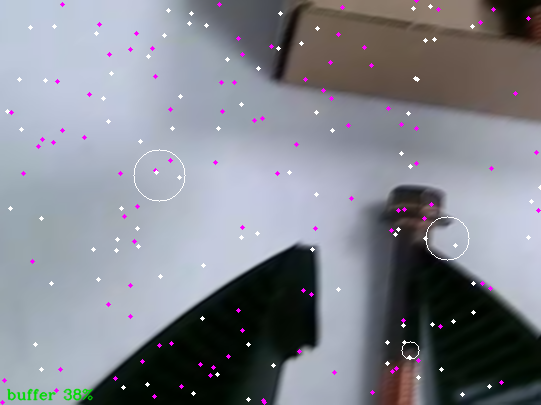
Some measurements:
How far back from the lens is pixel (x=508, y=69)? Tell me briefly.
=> The z-distance from the camera to pixel (x=508, y=69) is 0.181 metres.
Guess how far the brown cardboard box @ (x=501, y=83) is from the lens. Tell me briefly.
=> The brown cardboard box @ (x=501, y=83) appears at a camera distance of 0.191 metres.
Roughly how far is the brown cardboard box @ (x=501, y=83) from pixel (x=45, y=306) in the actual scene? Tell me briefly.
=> distance from the brown cardboard box @ (x=501, y=83) to pixel (x=45, y=306) is roughly 0.141 metres
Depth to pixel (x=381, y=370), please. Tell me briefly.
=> From the lens, pixel (x=381, y=370) is about 0.199 metres away.
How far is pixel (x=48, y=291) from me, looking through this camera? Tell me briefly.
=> The z-distance from the camera to pixel (x=48, y=291) is 0.198 metres.
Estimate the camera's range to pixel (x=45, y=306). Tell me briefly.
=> Pixel (x=45, y=306) sits 0.197 metres from the camera.
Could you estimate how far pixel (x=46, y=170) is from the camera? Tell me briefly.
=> Measured from the camera, pixel (x=46, y=170) is 0.205 metres away.
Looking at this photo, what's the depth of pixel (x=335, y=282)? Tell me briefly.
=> Pixel (x=335, y=282) lies at roughly 0.204 metres from the camera.
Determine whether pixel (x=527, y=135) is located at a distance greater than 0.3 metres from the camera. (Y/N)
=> N
